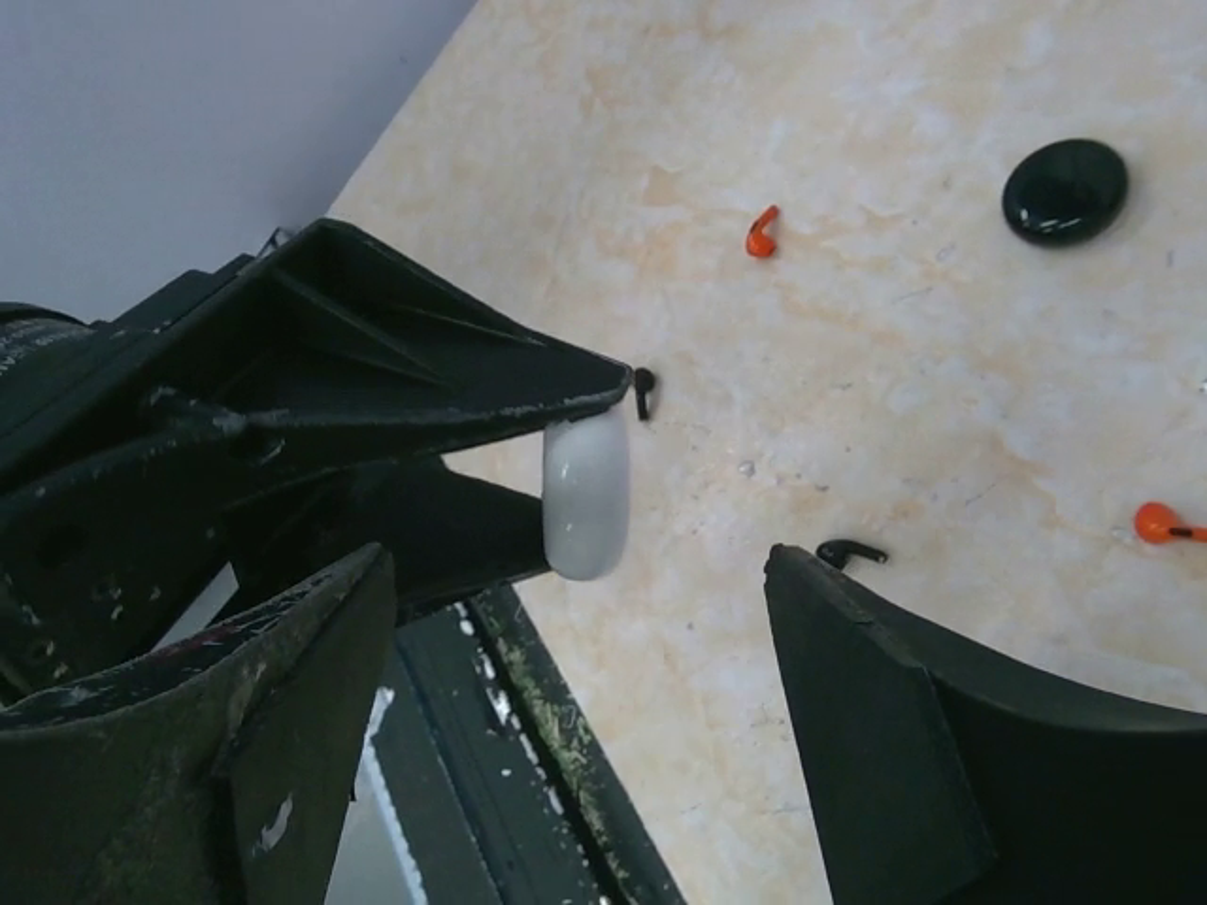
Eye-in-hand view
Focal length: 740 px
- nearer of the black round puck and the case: case
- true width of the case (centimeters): 2.0
